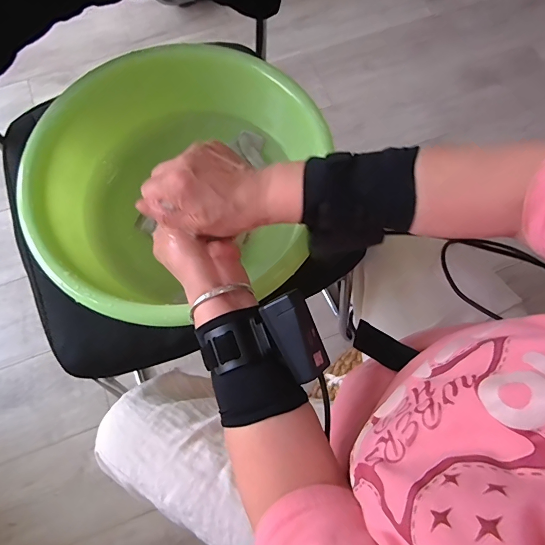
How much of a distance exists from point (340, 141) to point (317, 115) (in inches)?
29.14

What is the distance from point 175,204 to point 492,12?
1.39 m

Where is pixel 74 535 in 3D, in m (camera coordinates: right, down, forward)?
(-0.407, 0.543, 0.803)

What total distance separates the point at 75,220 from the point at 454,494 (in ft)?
1.50

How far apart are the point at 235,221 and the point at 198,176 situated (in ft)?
0.15

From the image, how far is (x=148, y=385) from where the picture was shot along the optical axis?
517 millimetres

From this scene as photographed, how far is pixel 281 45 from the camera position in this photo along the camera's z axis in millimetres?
1140

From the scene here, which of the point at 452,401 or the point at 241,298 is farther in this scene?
the point at 241,298

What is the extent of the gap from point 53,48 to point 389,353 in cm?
130.9

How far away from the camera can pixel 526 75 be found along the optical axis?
1.13 meters

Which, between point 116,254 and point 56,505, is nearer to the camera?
point 116,254

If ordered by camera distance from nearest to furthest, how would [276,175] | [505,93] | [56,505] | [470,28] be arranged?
[276,175] → [56,505] → [505,93] → [470,28]

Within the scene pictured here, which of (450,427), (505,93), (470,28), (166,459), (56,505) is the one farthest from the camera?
(470,28)

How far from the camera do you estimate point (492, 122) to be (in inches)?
41.69

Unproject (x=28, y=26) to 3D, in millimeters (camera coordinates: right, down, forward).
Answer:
(-295, -298, 470)

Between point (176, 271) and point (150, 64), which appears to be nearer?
point (176, 271)

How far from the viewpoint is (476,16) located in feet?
3.98

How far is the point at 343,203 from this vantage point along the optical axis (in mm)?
308

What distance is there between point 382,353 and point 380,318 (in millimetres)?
155

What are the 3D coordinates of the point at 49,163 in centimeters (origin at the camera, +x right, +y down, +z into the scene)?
(-25.8, -12.7, 45.0)

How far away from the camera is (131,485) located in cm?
46.0

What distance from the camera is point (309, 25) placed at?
126.2cm

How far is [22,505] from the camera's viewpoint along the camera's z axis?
82.7 cm
